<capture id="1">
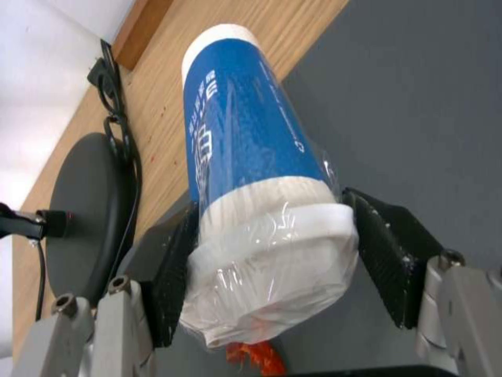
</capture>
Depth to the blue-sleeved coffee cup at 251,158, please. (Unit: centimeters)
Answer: About 12.3 cm.
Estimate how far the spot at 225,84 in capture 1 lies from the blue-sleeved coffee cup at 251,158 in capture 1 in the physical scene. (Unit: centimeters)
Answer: 4.8 cm
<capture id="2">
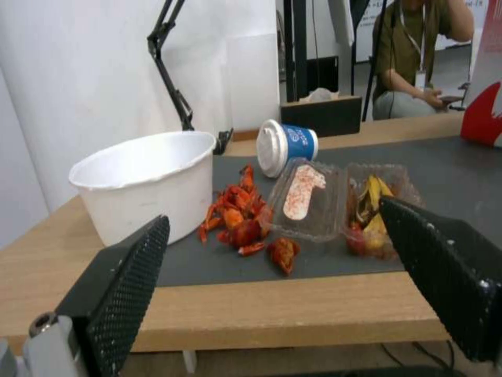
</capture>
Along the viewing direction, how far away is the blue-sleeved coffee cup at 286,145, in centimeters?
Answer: The blue-sleeved coffee cup at 286,145 sits about 49.5 cm away.
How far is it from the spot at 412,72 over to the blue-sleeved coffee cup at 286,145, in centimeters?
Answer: Looks like 144.0 cm.
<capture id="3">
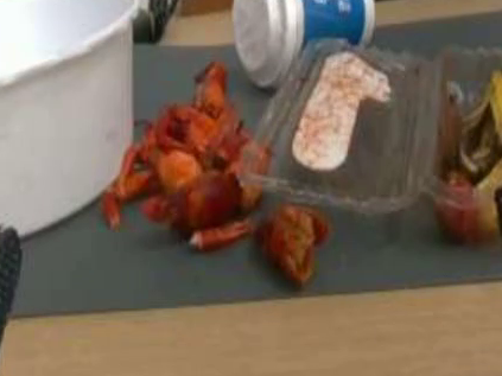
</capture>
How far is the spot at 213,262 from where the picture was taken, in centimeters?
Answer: 33.0 cm or so.
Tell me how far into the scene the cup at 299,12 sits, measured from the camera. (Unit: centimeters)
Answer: It's about 49.1 cm away.
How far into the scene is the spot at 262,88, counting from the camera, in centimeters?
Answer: I'd say 52.8 cm.
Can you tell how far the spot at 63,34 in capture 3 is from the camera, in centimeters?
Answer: 49.3 cm, roughly.
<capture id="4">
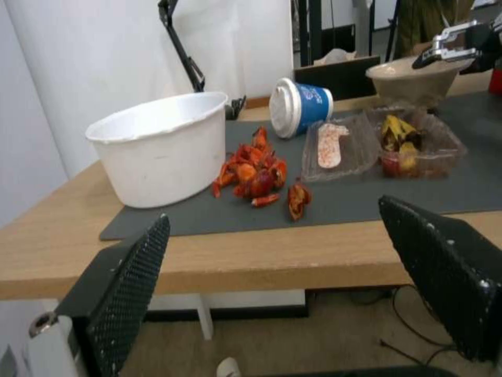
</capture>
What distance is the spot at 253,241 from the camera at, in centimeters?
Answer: 28.3 cm or so.
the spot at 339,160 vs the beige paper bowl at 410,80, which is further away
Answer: The beige paper bowl at 410,80 is further away.
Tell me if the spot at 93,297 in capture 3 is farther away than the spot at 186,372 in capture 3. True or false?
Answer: True
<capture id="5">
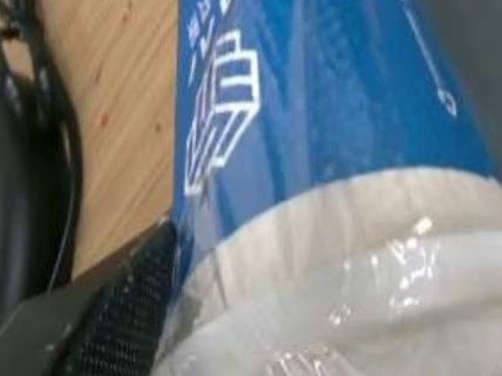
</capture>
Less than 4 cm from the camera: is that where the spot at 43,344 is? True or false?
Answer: False
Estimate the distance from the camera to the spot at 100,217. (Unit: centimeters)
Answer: That's 29.6 cm.
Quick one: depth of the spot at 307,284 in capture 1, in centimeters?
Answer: Looks like 10.9 cm.
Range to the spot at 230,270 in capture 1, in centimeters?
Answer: The camera is 10.5 cm from the spot at 230,270 in capture 1.
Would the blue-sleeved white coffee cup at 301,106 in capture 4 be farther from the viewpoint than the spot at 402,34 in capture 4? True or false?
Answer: False
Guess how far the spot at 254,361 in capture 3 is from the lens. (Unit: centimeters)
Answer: It's 26.7 cm away.
